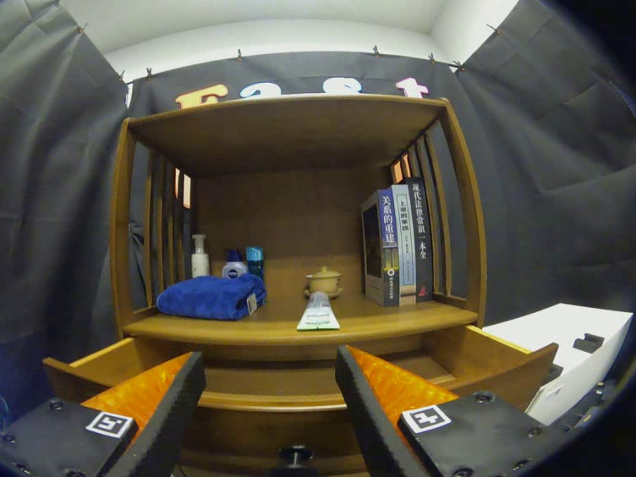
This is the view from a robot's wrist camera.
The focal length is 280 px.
hey which is further back, the spot at pixel (x=387, y=249) or the countertop at (x=390, y=319)
[1] the countertop at (x=390, y=319)
[2] the spot at pixel (x=387, y=249)
=> 2
The small ceramic lidded cup at (x=323, y=282) is less than 0.9 meters from camera, true?
[1] Yes
[2] No
=> 1
Which is the closer of the two, the white-green tube at (x=318, y=315) or the spot at pixel (x=276, y=137)?
[1] the white-green tube at (x=318, y=315)
[2] the spot at pixel (x=276, y=137)
=> 1
What's the difference between how far the spot at pixel (x=160, y=148) is and how far the spot at pixel (x=112, y=196) is from the camera?
[1] 0.19 meters
[2] 0.13 meters
=> 2
how far the folded blue towel at (x=212, y=298) from the small ceramic lidded cup at (x=323, y=282)
[1] 0.79 meters
[2] 0.38 meters
[3] 0.55 meters
[4] 0.27 meters
=> 4
How far does the camera sit from the folded blue towel at (x=212, y=298)?
[1] 0.30 meters
[2] 0.20 meters
[3] 0.14 meters
[4] 0.44 meters
=> 4
I need to know which is nearer the camera, the spot at pixel (x=247, y=128) or the spot at pixel (x=419, y=387).
[1] the spot at pixel (x=247, y=128)
[2] the spot at pixel (x=419, y=387)
=> 2
Along the viewing direction, how far away is the spot at pixel (x=310, y=321)?
[1] 0.82 meters
[2] 0.39 meters
[3] 1.72 meters
=> 2
